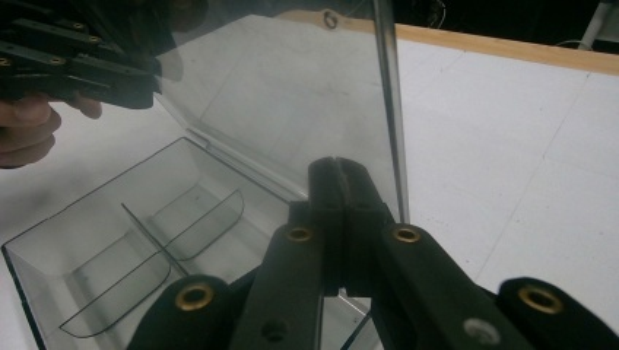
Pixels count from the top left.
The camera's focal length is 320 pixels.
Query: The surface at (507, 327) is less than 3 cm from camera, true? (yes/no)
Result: No
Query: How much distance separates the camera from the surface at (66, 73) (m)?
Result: Approximately 0.181 m.
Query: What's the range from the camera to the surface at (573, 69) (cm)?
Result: It's 31.6 cm away.
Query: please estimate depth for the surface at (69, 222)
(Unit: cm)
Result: Depth: 19.6 cm.
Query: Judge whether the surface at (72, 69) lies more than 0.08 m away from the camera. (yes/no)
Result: Yes
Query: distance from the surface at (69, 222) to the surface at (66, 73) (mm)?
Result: Just about 90 mm.
